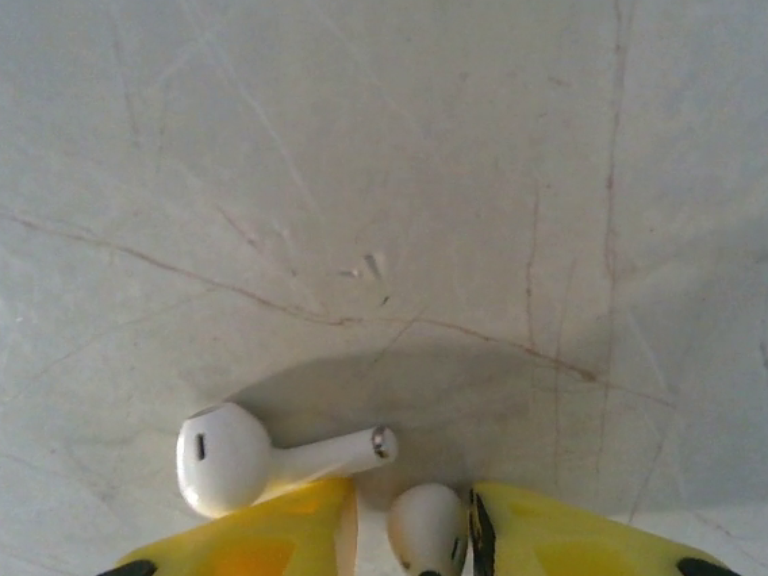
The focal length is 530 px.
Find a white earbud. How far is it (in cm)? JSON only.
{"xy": [429, 528], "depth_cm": 8.1}
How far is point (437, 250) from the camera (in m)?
0.068
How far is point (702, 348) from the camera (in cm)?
7.3
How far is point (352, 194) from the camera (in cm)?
6.4
